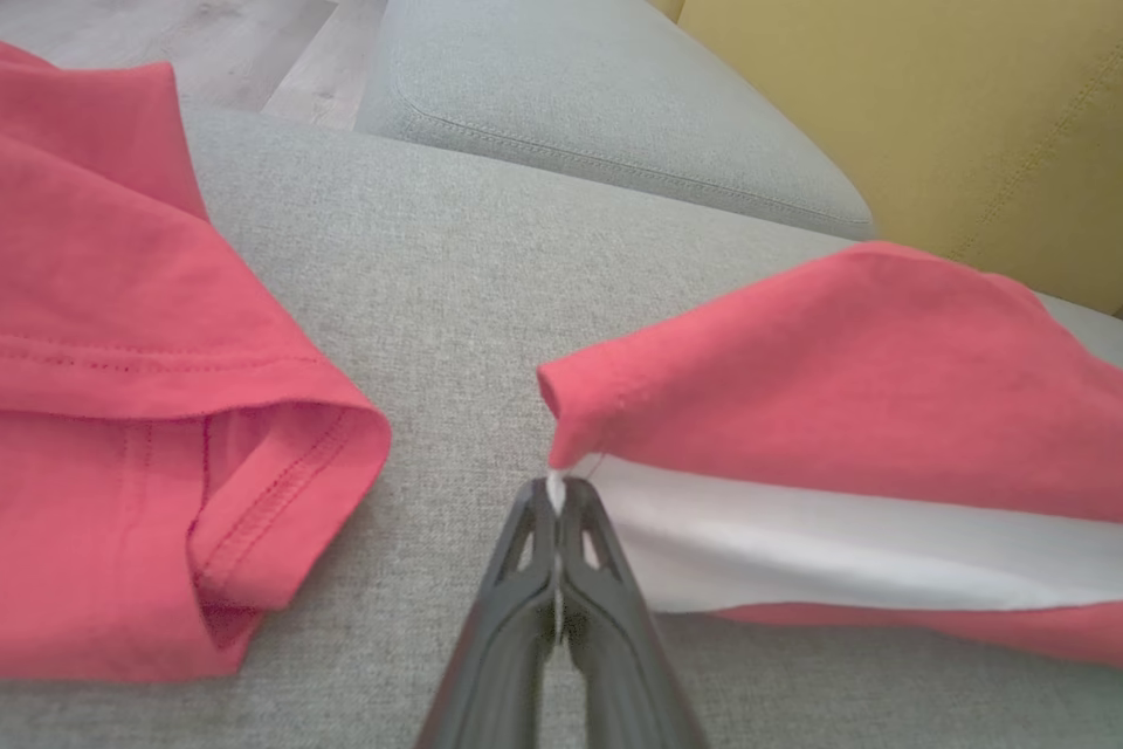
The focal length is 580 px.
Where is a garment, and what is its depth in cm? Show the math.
Location: (868, 454)
Opposite edges: (902, 624), (948, 262)
Apparent size = sqrt((948 - 902)^2 + (624 - 262)^2) = 365 px
Real size: about 10.1 cm
Distance = focal length * real size / apparent size = 580 * 10.1 / 365 = 16.0 cm
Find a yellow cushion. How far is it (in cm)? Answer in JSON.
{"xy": [1046, 130], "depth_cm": 50.5}
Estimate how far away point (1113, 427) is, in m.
0.161
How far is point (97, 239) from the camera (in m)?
0.136
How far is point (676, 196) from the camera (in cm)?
53.9
